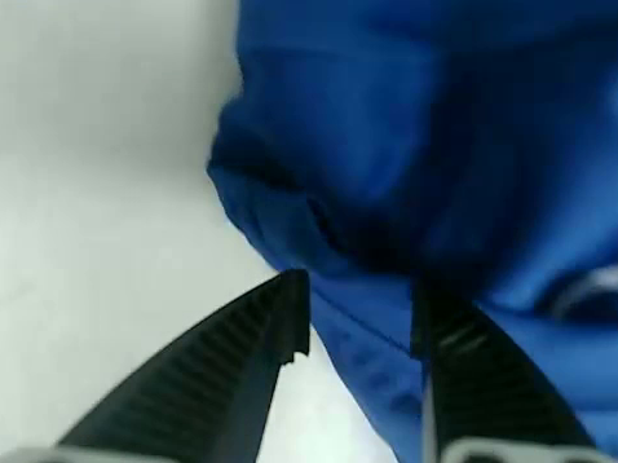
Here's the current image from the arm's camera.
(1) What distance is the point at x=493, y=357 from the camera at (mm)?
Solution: 101 millimetres
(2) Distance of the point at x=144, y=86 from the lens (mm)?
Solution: 149 millimetres
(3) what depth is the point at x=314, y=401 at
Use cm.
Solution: 17.4 centimetres
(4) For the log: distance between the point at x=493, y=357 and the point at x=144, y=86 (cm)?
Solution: 10.6 centimetres
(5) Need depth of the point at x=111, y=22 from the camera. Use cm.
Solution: 14.5 centimetres
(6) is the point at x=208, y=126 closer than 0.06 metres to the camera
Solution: no
